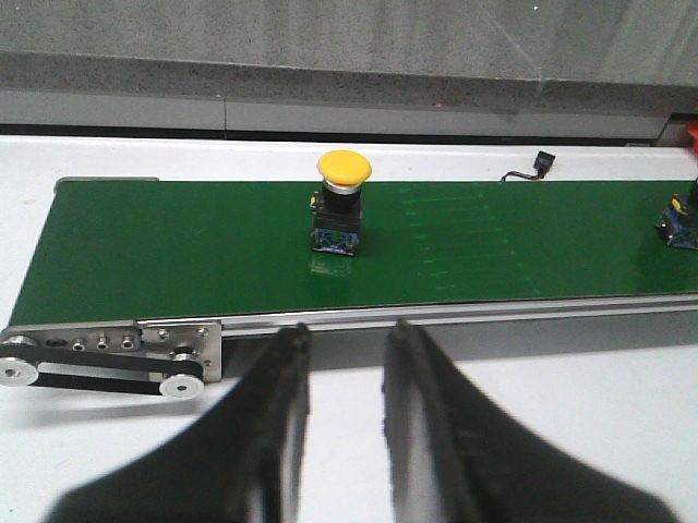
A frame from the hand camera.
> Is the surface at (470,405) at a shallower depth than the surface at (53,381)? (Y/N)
Y
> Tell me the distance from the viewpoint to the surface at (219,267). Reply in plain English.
Depth: 38.8 cm.
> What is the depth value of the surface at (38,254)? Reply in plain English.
The surface at (38,254) sits about 37.7 cm away.
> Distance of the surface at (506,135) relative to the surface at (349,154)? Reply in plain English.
38.5 cm or so.
